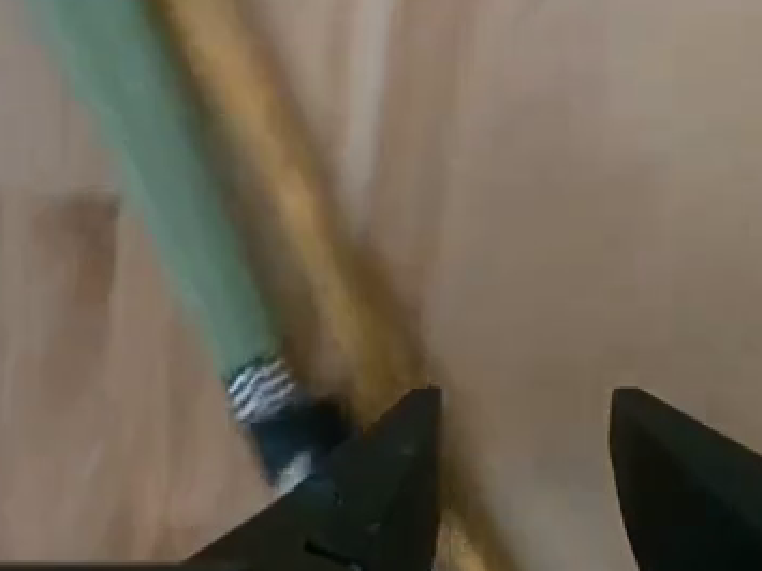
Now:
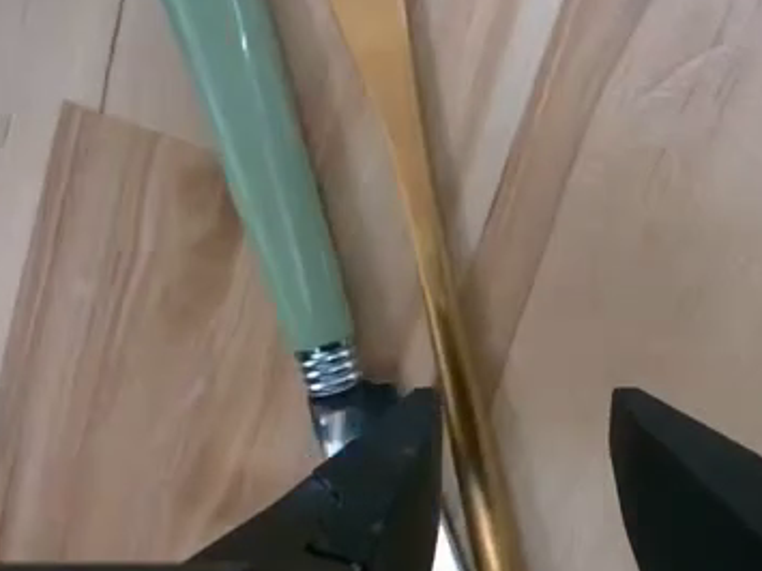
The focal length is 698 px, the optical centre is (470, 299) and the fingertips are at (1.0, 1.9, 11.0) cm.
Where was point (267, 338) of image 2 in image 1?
[162, 380]
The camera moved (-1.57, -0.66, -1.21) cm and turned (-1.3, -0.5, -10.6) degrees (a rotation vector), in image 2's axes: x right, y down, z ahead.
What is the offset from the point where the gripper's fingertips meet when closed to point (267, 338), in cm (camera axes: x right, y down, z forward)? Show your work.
Same point in image 1: (162, 380)
Lens distortion: small
With the camera's turn undone = (162, 380) rotated by (1.3, 0.5, 10.6) degrees = (162, 307)
Disparity in x = 162 - 267 = -105 px
Pixels from centre = 162 - 470 = -308 px
Depth = (focal length * move right - pixels from centre * move ahead) / disparity = (698 * (-1.57) - (-308) * (-1.21)) / (-105) = (-1095.86 - 372.68) / (-105) = -1468.54 / (-105) = 14.0 cm
Right of the camera = (x - centre x) * depth / focal length = (267 - 470) * 14.0 / 698 = -4.1 cm
Down from the camera = (y - centre y) * depth / focal length = (338 - 299) * 14.0 / 698 = 0.8 cm
Offset = (right, down, depth) - fingertips = (-4.1, 0.8, 14.0) - (1.0, 1.9, 11.0) = (-5.1, -1.1, 3.0) cm
Would closing now pinch that exact spot? no
